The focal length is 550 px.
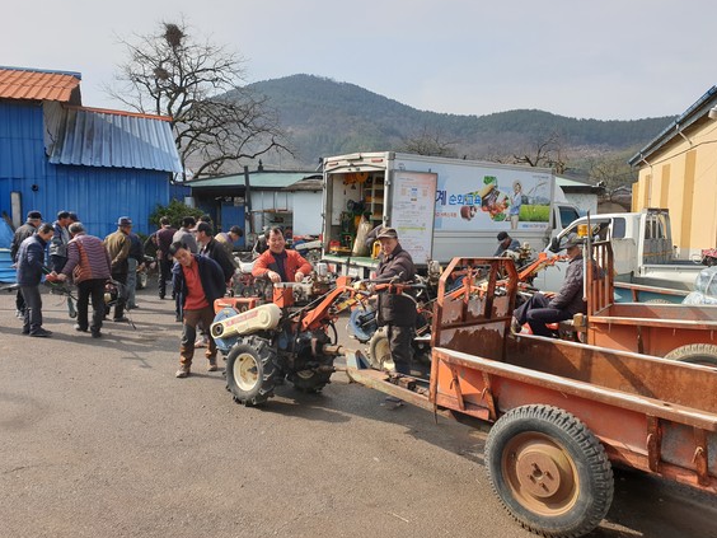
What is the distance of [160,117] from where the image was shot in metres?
18.4

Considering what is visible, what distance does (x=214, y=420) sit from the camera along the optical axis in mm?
5267

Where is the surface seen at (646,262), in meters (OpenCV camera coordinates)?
(5.11, -0.11, 9.78)

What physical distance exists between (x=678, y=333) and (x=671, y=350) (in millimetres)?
176

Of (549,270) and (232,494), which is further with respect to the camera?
(549,270)

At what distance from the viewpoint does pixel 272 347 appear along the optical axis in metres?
5.70

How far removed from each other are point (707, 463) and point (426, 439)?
243 cm

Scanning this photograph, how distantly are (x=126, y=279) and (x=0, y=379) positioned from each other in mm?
3875

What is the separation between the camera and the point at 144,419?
17.3 ft

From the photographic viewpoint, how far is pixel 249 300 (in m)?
6.29

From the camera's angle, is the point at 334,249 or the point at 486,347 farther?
the point at 334,249

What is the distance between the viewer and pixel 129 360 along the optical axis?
7.27 meters

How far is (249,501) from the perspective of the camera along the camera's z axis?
3810mm

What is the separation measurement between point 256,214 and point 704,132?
16922 millimetres

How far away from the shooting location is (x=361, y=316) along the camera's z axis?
303 inches

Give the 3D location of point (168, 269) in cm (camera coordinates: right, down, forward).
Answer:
(-407, 0, 1167)

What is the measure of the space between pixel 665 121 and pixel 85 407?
90843mm

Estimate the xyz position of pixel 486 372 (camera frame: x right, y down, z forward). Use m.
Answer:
(0.89, 0.72, 3.85)

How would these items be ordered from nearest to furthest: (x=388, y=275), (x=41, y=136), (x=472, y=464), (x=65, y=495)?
(x=65, y=495)
(x=472, y=464)
(x=388, y=275)
(x=41, y=136)

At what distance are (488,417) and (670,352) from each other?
8.45 ft

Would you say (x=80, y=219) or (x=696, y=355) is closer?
(x=696, y=355)

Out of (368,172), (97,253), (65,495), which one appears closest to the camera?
(65,495)

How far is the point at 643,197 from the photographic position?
2519 cm
